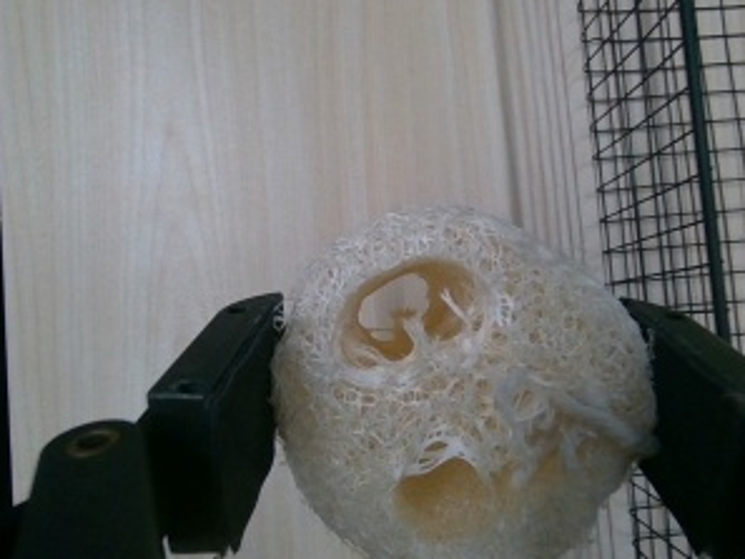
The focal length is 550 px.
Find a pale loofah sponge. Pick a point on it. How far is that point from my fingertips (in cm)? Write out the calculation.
Where the fingertips would meet: pixel (436, 322), depth ≈ 11.2 cm
Pale loofah sponge: pixel (465, 409), depth ≈ 7.8 cm
Ahead = object depth − fingertip depth = 7.8 − 11.2 = -3.4 cm
Right of the fingertips ≈ 0.2 cm
Down from the fingertips ≈ 1.1 cm
Total distance = √(ahead² + right² + down²) = √((-3.4)² + 0.2² + 1.1²) = 3.6 cm
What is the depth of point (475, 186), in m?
0.23
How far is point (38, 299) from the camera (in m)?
0.22
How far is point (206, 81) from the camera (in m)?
0.23
